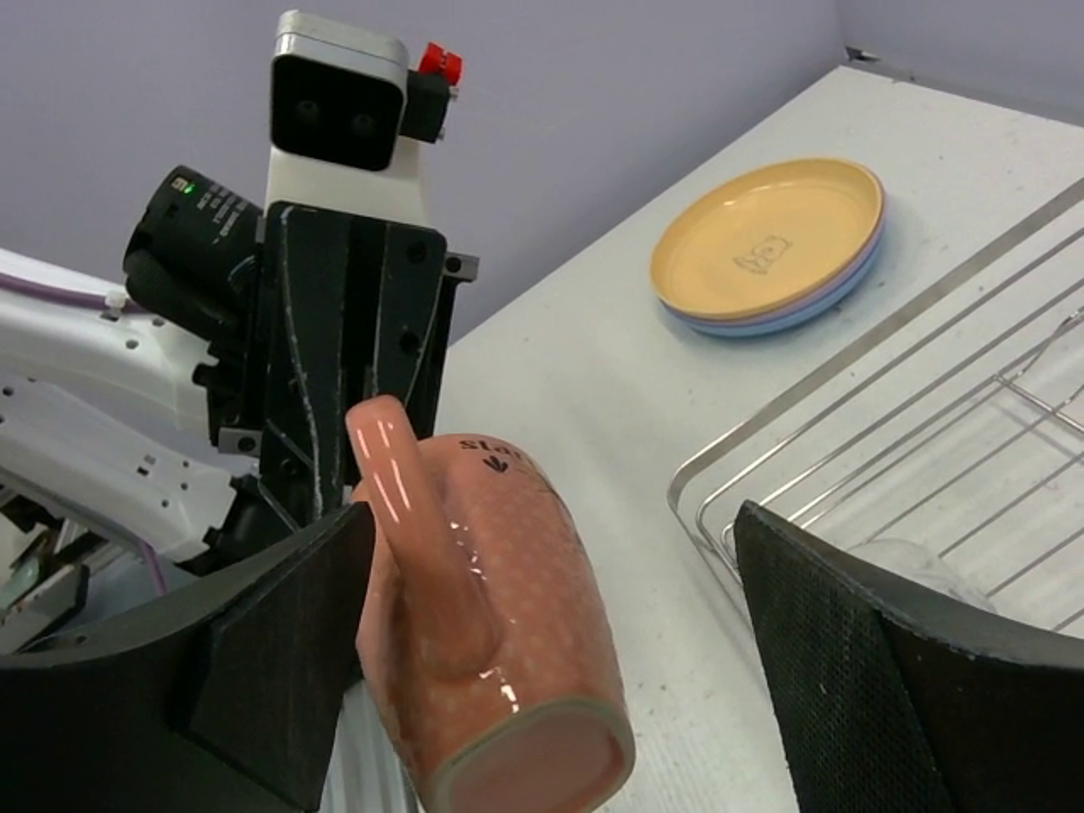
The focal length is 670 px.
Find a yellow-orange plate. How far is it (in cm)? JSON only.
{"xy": [766, 237], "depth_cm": 58.9}
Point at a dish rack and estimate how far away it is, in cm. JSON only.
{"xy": [935, 436], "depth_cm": 42.9}
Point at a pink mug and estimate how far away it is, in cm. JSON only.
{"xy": [486, 652], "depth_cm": 13.1}
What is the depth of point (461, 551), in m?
0.15
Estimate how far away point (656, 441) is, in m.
0.54
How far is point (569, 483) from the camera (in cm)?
55.9
